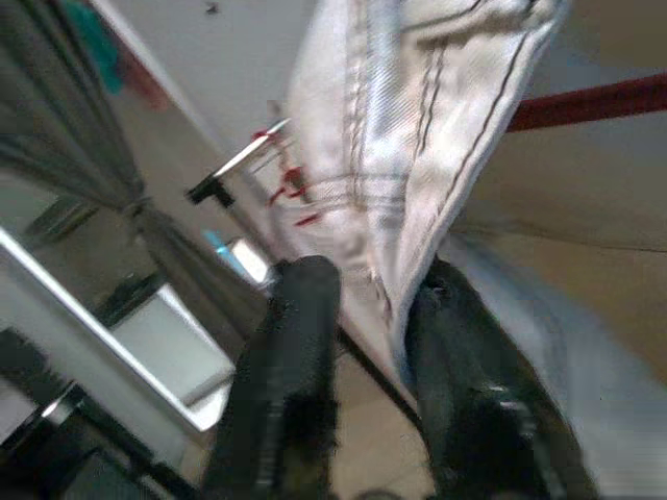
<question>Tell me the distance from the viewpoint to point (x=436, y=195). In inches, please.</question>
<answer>3.2 inches</answer>
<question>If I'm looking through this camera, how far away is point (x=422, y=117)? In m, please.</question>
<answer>0.096 metres</answer>
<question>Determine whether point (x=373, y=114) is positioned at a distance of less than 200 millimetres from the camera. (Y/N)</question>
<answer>Y</answer>
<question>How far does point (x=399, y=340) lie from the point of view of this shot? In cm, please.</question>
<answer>7.9 centimetres</answer>
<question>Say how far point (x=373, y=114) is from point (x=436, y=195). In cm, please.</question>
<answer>3.7 centimetres</answer>
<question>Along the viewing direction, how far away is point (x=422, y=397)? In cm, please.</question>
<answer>7.2 centimetres</answer>
